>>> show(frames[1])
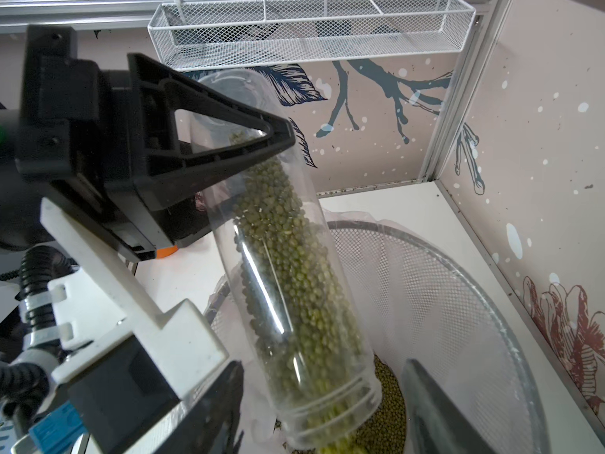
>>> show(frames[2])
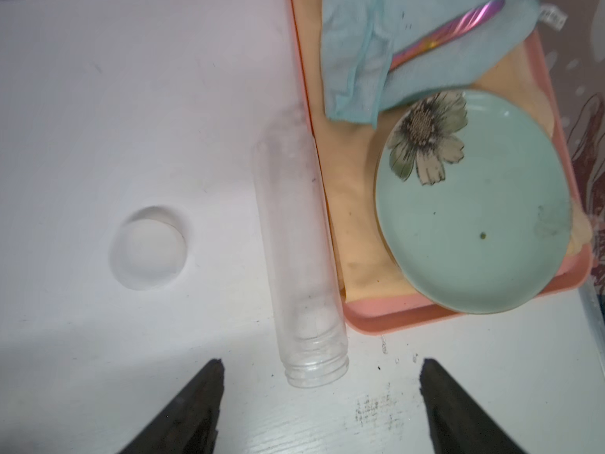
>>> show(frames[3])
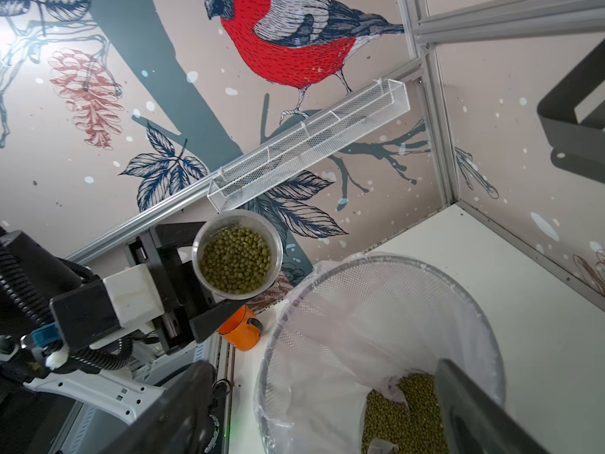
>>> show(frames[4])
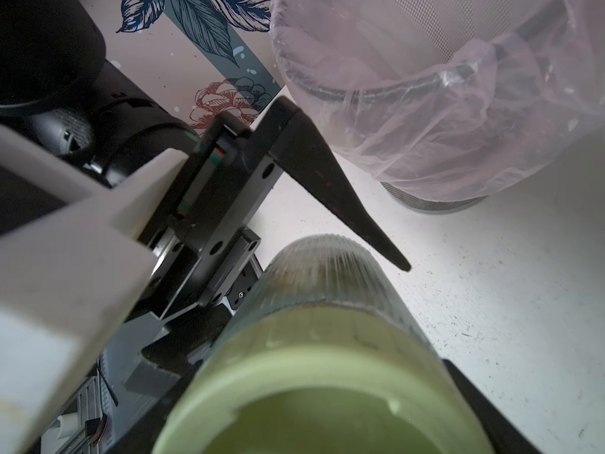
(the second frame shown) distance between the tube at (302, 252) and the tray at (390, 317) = 10.0 cm
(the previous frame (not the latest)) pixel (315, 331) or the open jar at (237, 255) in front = the open jar at (237, 255)
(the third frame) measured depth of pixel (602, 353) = 35.7 cm
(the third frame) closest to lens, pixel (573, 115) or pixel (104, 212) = pixel (573, 115)
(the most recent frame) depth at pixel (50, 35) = 10.3 cm
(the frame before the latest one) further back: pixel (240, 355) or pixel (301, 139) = pixel (240, 355)
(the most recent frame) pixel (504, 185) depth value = 19.7 cm
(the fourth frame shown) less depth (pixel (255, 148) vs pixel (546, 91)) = pixel (255, 148)
